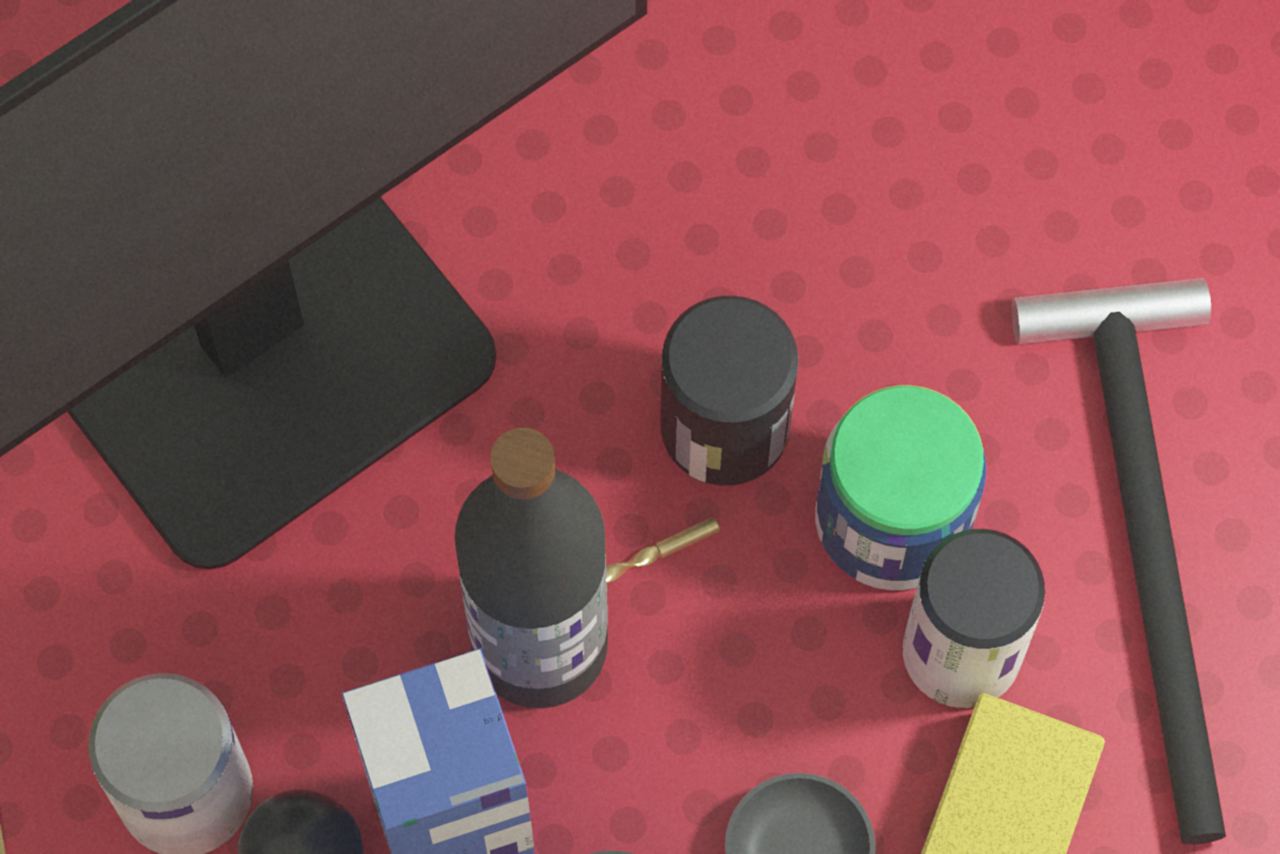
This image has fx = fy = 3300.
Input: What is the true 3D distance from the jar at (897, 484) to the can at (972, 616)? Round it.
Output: 0.1m.
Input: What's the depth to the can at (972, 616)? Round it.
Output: 1.7m.
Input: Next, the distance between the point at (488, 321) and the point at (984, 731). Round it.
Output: 0.4m.
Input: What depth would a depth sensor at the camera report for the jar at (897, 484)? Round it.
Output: 1.8m.
